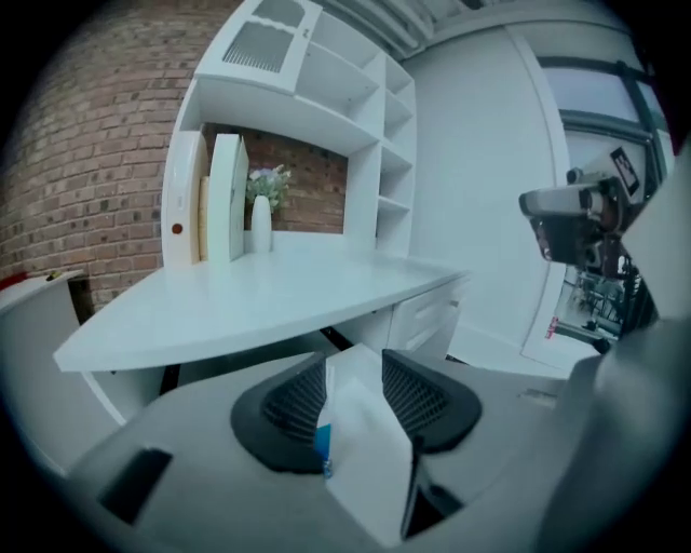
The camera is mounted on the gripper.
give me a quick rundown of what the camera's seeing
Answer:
A wide fisheye view of a white desk and shelving unit against a brick wall, with upright binder-like items and a vase of flowers on the desk. Dark gripper pads are in the foreground, and part of what looks like robot hardware is on the right near a window.
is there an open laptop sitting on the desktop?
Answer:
No, no laptop there.
Estimate the distance from the camera to the vase at (x=261, y=221).
Answer:
~0.535 meters.
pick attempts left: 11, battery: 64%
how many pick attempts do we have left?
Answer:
11 pick attempts
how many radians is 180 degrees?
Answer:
180 degrees is pi radians, about 3.14.
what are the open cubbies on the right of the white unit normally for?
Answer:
They're for storing or displaying things like books and small items.
